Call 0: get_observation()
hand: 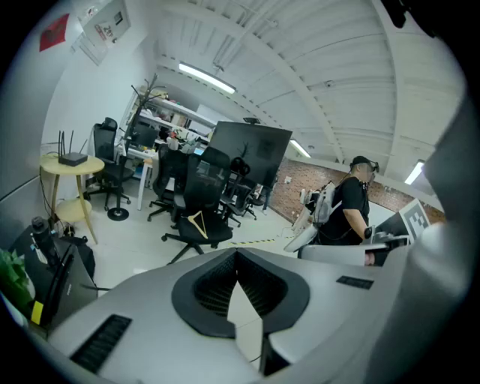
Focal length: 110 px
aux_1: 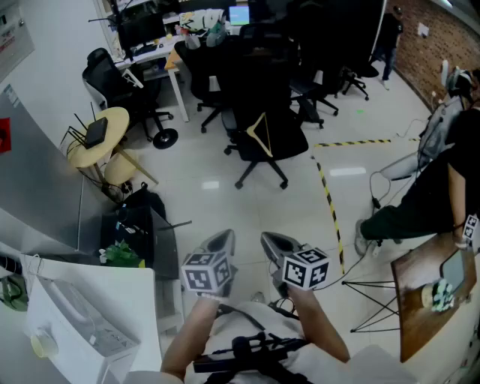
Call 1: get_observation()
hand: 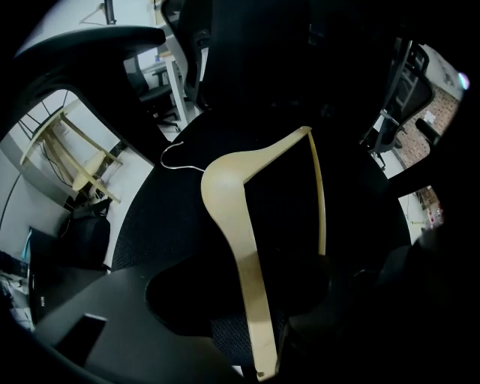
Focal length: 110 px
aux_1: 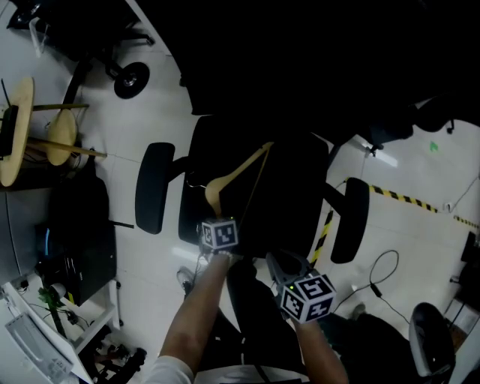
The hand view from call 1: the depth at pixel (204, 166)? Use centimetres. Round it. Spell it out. Fourteen centimetres.
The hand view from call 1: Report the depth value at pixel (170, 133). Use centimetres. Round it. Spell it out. One hundred seven centimetres.
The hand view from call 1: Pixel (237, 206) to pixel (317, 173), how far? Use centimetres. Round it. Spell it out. Thirteen centimetres.
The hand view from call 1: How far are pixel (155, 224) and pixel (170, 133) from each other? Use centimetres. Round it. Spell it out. One hundred thirty-four centimetres.
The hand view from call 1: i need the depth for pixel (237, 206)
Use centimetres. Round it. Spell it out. Eleven centimetres.
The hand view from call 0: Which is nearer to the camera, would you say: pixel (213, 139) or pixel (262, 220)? Pixel (213, 139).
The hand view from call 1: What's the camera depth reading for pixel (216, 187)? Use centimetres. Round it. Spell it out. Twelve centimetres.
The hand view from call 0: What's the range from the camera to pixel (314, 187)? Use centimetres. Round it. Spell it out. Three hundred seventy-nine centimetres.
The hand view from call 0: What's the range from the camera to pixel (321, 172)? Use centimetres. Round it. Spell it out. Three hundred seventy centimetres.
